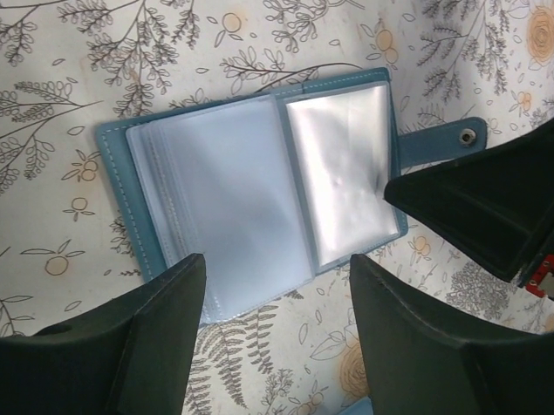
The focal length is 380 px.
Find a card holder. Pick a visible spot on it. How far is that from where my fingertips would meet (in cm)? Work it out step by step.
Where the fingertips would meet: at (279, 257), depth: about 14.9 cm
Card holder: at (199, 175), depth: about 16.7 cm
Ahead = object depth - fingertip depth = 16.7 - 14.9 = 1.8 cm
Right of the fingertips: about -3.6 cm
Down from the fingertips: about -3.4 cm
Straight-line distance = sqrt(ahead^2 + right^2 + down^2) = sqrt(1.8^2 + (-3.6)^2 + (-3.4)^2) = 5.3 cm
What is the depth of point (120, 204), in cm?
16.2
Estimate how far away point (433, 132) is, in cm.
21.3
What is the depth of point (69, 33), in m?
0.149
